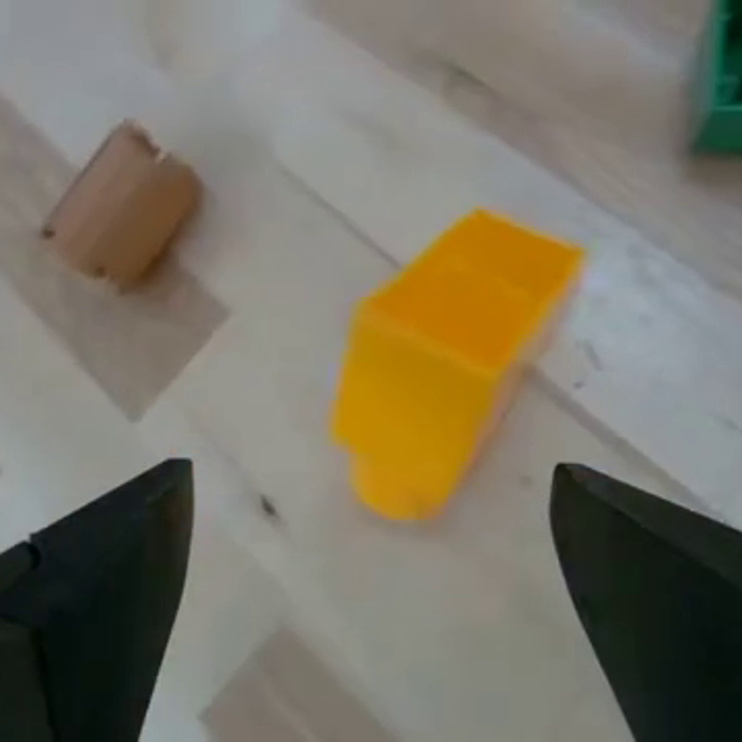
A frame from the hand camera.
In this wrist-cam shot, is the orange block right of the fingers?
A: No B: Yes
Answer: B
How much should the hand move up or down, in its own frame, to line up with the orange block?
Answer: Up by 12 mm.
How far forward until the jaws are level with the orange block?
A: 34 mm B: 22 mm
Answer: A
